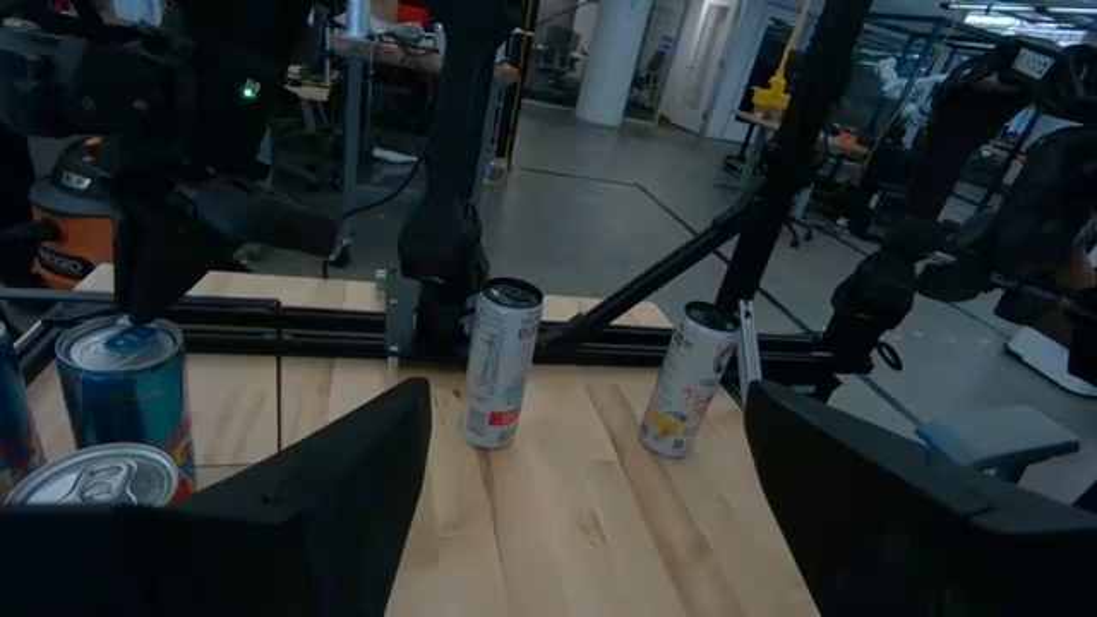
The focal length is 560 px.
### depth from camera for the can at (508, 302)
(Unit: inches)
18.3

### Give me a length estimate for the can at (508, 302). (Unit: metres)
0.163

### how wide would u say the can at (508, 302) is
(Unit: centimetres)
5.5

